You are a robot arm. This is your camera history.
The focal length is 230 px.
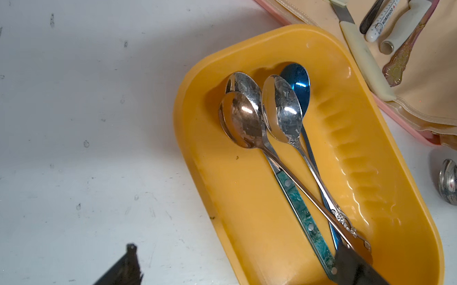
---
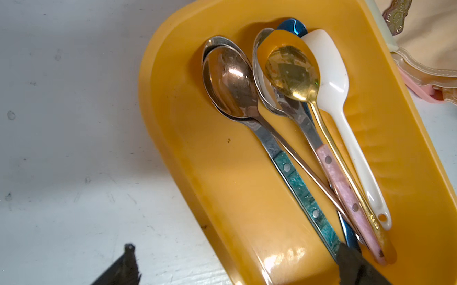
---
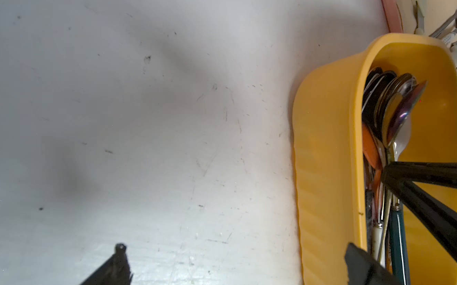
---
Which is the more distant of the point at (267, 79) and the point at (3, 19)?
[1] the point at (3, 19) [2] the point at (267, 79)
2
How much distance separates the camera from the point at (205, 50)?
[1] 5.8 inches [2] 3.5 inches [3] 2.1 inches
1
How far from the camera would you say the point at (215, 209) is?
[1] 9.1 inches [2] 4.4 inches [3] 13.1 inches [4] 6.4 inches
4
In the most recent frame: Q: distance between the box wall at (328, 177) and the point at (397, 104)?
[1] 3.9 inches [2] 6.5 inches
1
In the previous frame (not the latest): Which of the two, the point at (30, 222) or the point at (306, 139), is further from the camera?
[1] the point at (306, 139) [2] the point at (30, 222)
1
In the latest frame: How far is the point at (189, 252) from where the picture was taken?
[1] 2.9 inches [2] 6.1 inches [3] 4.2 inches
2
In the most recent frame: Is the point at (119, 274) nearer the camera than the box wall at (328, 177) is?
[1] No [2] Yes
2
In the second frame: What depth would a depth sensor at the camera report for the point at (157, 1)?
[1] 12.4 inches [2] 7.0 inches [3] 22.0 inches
2
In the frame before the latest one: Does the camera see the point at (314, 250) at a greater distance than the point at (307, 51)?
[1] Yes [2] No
1
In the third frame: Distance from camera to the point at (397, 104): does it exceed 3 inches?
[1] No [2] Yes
2
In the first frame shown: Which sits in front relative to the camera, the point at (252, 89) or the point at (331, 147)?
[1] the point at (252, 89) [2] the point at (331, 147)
1
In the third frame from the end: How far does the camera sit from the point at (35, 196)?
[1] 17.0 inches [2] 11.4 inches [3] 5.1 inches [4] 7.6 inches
4
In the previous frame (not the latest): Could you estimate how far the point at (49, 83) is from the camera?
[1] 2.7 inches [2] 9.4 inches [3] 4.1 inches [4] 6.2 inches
4
